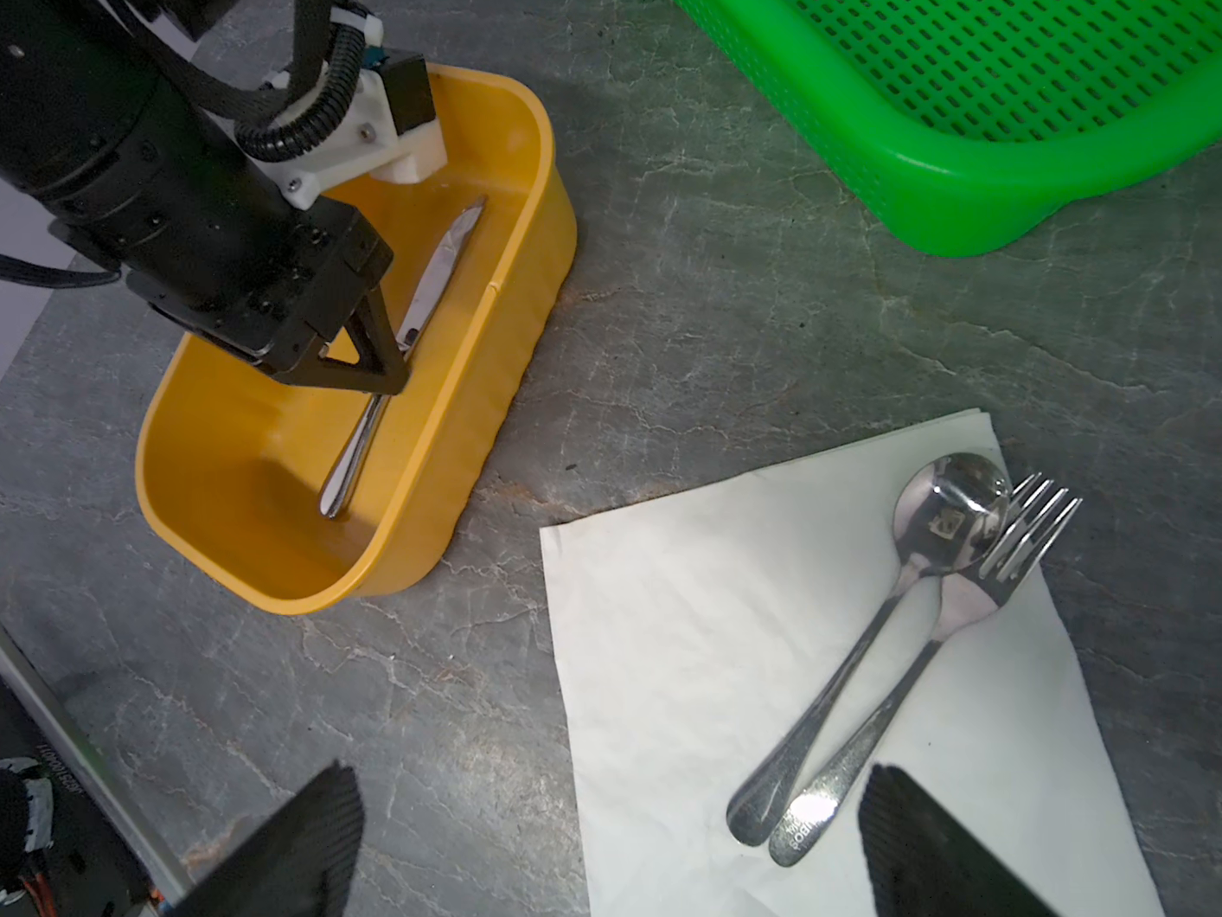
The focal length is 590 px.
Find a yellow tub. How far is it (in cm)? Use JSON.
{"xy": [505, 345], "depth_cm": 26.8}
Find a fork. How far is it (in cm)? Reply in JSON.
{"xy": [1028, 524], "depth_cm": 22.1}
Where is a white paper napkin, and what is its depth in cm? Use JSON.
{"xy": [713, 652], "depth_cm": 24.4}
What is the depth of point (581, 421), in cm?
29.0
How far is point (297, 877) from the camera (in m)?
0.085
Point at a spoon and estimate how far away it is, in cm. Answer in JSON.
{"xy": [946, 511], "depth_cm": 22.3}
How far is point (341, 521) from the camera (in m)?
0.316
